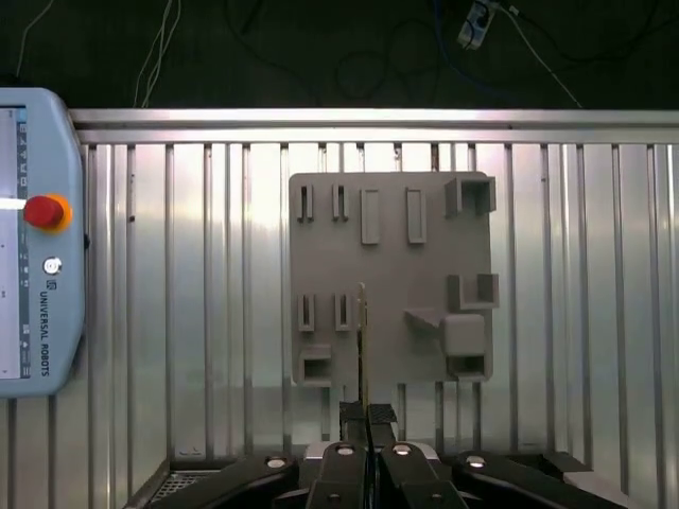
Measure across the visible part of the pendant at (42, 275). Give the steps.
Real size ≈ 29.3 cm
Edge pixels: (42, 88), (42, 395)
Size in pixels = 395 - 88 = 307 px
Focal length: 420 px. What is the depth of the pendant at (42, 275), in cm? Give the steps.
Depth = focal length · real size / size in pixels = 420 · 29.3 / 307 = 40.1 cm
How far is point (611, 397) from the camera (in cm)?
44.3
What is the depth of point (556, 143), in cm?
45.1
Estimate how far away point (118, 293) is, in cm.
43.0
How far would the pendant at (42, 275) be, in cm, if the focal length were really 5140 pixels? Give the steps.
Depth = focal length · real size / size in pixels = 5140 · 29.3 / 307 = 490.6 cm
